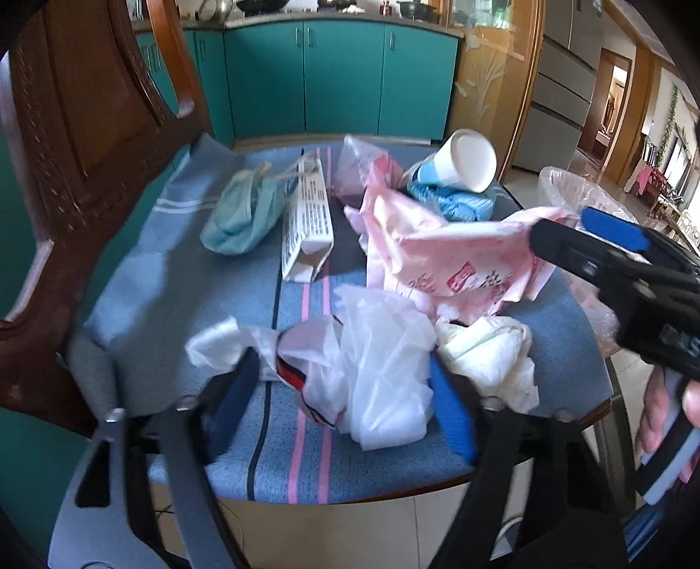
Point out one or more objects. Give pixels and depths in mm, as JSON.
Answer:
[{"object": "long white carton", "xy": [306, 223], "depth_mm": 178}, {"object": "thin white plastic bag", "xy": [376, 363], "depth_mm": 96}, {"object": "crumpled green face mask", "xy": [245, 215], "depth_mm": 181}]

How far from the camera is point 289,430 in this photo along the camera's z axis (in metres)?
0.125

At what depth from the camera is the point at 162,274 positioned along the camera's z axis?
0.649ft

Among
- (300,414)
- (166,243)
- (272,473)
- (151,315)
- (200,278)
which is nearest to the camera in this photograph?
(272,473)

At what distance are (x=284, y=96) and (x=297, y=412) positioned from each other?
4.974 feet

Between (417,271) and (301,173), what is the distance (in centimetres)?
16.2

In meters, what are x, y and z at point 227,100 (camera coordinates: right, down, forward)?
(-0.598, -0.972, 1.108)

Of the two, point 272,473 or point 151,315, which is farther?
point 151,315

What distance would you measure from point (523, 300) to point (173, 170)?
1.405ft

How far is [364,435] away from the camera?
9.7 centimetres

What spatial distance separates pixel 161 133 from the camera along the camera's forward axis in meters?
0.202

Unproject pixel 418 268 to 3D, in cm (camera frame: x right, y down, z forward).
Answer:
(3.6, -0.6, 11.7)

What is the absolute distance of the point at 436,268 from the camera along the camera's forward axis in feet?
0.413

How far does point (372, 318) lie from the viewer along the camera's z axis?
4.10 inches

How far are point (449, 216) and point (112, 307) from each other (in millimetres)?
304

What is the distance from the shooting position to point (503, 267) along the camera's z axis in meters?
0.140

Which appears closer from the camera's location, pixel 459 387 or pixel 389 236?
pixel 459 387

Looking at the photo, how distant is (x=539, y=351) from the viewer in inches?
5.87
